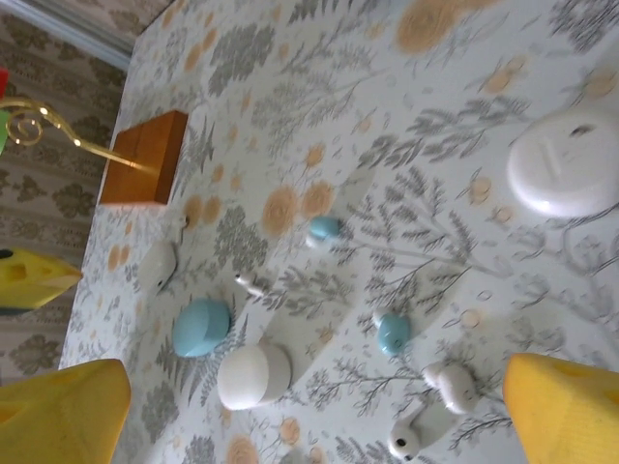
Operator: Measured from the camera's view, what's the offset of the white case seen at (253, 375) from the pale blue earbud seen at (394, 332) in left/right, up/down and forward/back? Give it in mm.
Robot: Left: 84 millimetres, down: 44 millimetres and forward: 52 millimetres.
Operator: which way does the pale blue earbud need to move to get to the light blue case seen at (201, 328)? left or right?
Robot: Left.
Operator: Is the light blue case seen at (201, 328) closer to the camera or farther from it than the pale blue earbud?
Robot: Farther.
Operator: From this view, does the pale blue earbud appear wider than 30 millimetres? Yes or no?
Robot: No.
